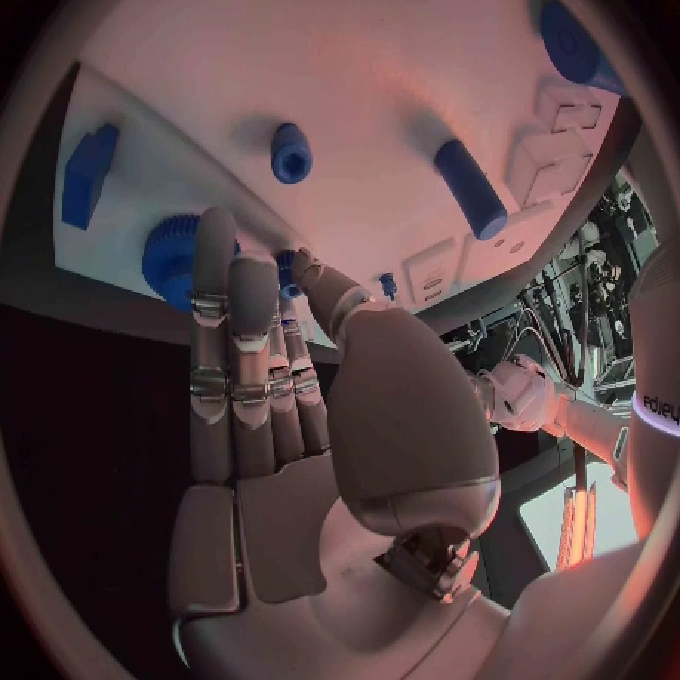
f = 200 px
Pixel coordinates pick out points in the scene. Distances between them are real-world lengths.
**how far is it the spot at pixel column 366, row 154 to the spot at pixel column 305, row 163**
Approx. 0.033 meters.

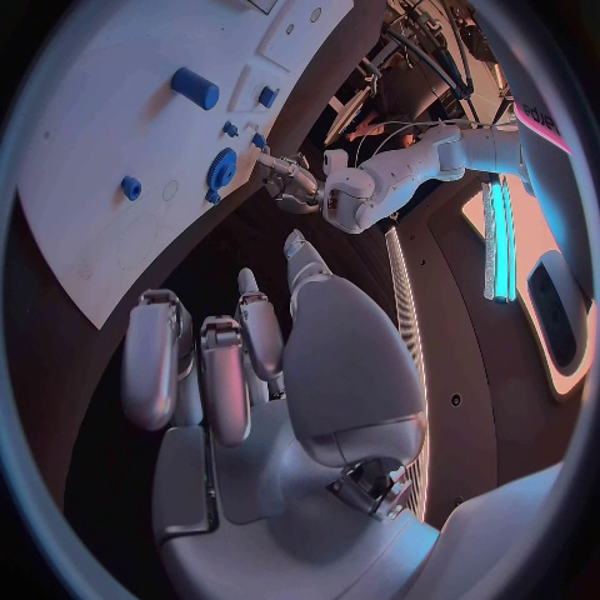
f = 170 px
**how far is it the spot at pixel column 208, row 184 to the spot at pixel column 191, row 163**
Approx. 0.060 meters.

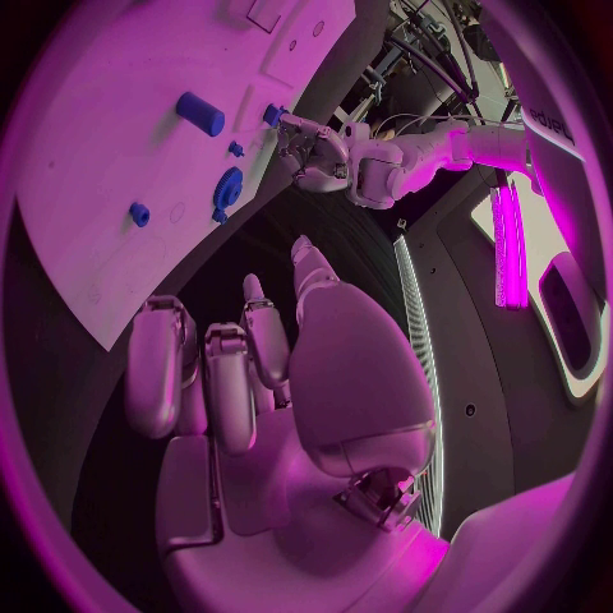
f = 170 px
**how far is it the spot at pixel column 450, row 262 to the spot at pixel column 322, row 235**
Approx. 1.574 meters.

